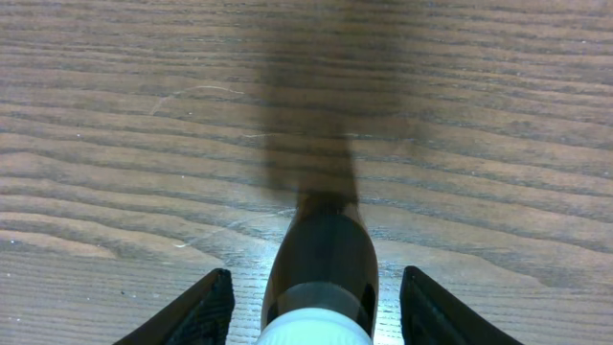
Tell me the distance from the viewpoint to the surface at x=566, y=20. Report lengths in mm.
140

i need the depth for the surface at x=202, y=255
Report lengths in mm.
164

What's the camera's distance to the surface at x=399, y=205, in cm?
15.4

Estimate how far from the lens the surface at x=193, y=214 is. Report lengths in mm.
162

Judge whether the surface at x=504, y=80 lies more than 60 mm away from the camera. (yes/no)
Yes

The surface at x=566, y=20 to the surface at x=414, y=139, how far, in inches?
3.4

